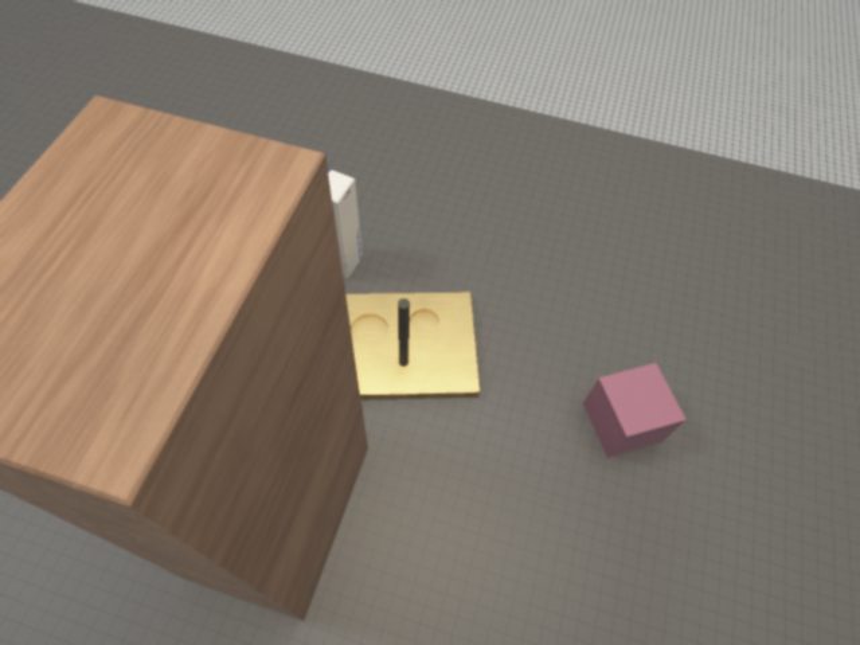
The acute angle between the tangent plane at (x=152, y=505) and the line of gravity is 0°.
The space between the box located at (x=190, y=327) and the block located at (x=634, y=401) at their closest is 13.5 centimetres.
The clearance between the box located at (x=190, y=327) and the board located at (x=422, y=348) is 2.4 centimetres.
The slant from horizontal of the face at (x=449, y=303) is 0°.
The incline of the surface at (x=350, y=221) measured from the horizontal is 90°.
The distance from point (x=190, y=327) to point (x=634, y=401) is 27.2 centimetres.
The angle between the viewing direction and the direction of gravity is 31°.
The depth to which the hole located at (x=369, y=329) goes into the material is 0.4 centimetres.
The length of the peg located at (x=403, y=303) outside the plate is 6.8 centimetres.
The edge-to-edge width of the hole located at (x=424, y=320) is 1.9 centimetres.
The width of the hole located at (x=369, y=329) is 2.4 centimetres.
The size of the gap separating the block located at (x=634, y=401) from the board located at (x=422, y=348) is 6.5 centimetres.
